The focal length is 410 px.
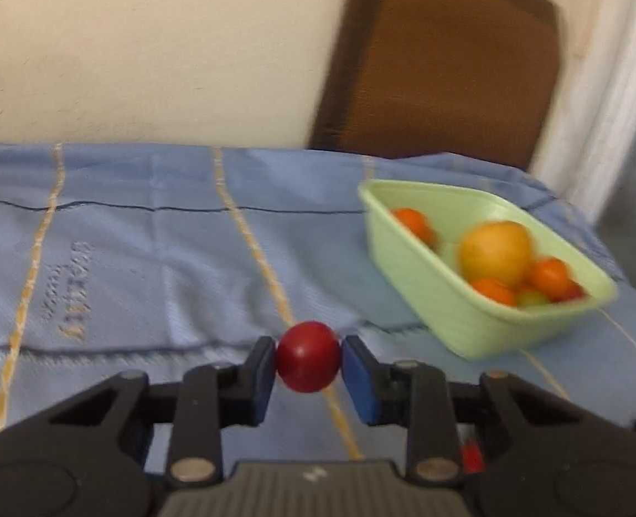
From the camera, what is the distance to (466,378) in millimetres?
224

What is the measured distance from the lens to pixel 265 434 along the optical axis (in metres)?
0.168

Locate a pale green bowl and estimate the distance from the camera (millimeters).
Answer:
[464,317], 218 millimeters

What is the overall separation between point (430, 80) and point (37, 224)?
1.367ft

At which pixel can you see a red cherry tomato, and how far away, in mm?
(306,356), 142 mm

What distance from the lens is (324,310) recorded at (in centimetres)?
24.4

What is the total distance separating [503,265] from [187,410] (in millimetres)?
246

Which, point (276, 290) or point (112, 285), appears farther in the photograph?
point (276, 290)

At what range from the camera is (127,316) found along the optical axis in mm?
205

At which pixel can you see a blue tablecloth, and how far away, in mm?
(127,267), 238 mm

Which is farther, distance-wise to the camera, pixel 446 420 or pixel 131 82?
pixel 131 82

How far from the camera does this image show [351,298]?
263 mm

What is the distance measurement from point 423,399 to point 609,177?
61.5 cm

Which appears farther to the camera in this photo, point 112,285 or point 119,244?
point 119,244

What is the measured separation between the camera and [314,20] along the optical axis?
36.1 centimetres

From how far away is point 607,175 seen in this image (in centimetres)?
50.7

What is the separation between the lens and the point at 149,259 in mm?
251

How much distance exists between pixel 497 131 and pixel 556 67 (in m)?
0.146

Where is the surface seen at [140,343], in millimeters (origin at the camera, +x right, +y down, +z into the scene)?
(-89, 43, 192)

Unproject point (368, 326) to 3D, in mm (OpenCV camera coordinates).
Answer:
(30, 40, 237)
